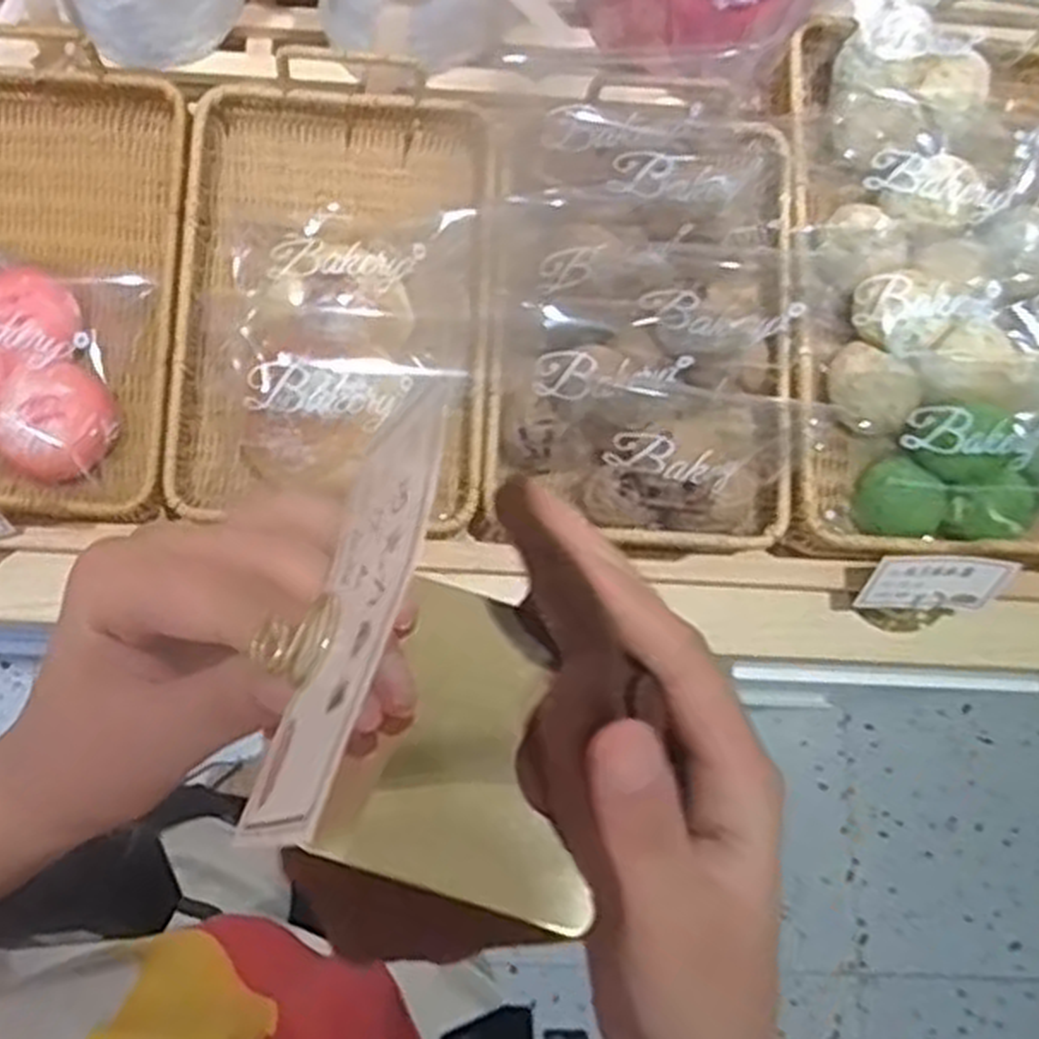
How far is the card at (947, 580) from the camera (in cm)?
64.5
